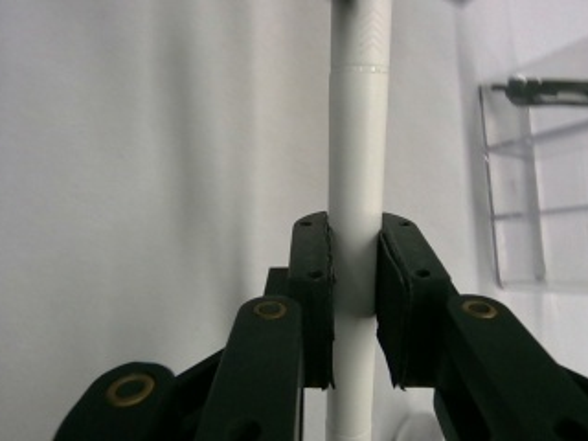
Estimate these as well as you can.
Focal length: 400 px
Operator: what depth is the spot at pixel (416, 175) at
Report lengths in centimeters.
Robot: 19.9 centimeters
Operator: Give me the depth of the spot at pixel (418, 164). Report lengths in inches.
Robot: 7.9 inches
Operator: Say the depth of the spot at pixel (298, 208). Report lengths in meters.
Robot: 0.161 meters
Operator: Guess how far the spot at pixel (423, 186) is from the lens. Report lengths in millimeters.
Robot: 202 millimeters
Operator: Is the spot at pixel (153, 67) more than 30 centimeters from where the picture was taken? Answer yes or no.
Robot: No
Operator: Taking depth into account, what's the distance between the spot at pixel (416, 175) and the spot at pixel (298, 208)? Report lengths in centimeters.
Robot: 7.4 centimeters
